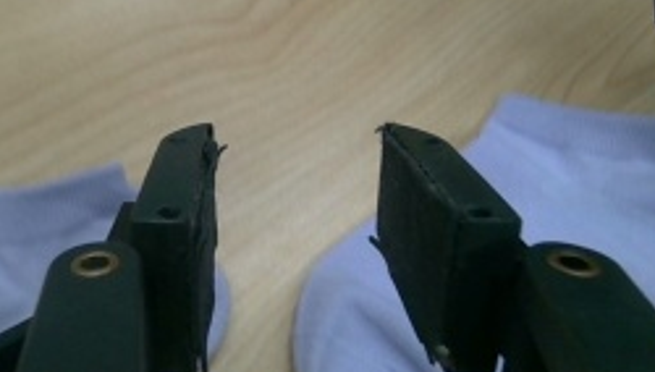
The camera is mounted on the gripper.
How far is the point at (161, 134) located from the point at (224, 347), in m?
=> 0.078 metres
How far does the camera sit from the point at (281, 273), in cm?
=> 18.6 centimetres
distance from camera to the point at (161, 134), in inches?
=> 7.8 inches
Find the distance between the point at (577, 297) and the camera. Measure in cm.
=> 6.9 centimetres
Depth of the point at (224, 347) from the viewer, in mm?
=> 170 millimetres
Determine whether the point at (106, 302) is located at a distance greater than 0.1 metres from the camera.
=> no
